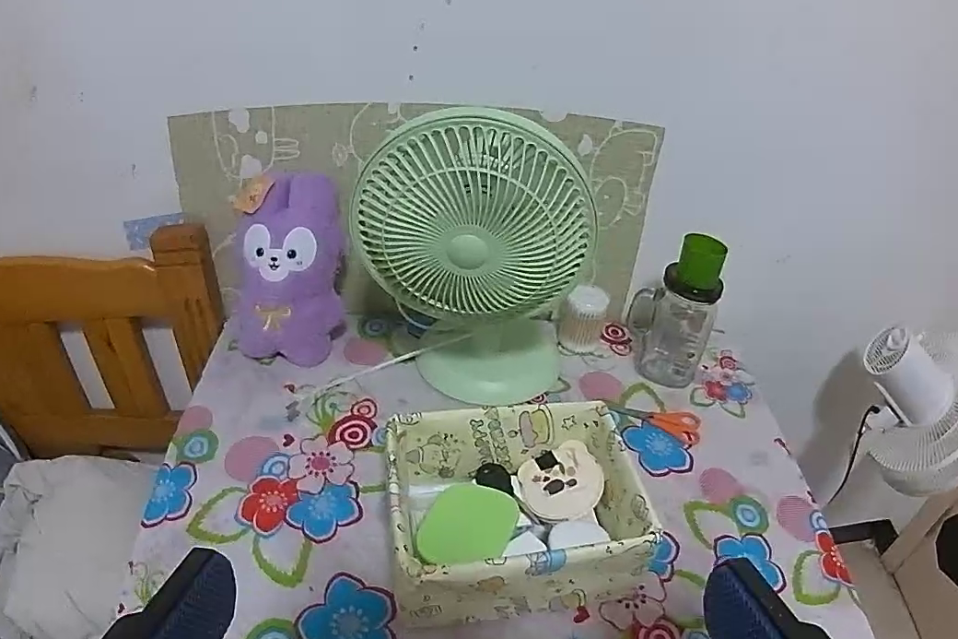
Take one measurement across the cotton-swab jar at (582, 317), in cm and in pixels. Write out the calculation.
Actual size ≈ 8.9 cm
Endpoints: (571, 351), (593, 285)
Size in the image = √((593 − 571)² + (351 − 285)²) = 70 px
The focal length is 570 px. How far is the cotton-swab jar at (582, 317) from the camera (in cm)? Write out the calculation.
Depth = focal length × actual size / size in the image = 570 × 8.9 / 70 = 72.5 cm
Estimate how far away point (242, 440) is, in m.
0.57
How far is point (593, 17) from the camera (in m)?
0.51
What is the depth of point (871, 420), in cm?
73.5
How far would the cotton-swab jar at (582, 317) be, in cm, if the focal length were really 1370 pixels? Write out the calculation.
Depth = focal length × actual size / size in the image = 1370 × 8.9 / 70 = 174.2 cm
